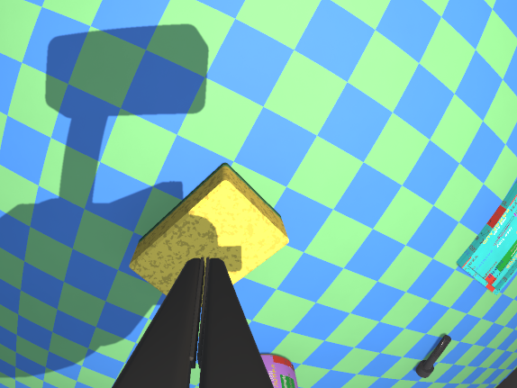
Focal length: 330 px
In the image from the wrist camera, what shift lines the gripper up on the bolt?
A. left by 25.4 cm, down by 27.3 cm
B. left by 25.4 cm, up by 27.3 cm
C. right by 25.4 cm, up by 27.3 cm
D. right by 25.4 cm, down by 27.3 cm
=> D.
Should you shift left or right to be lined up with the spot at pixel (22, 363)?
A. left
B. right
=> A.
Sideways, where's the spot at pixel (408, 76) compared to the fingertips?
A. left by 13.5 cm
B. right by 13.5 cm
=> B.
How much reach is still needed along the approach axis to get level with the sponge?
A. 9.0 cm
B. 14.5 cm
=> A.
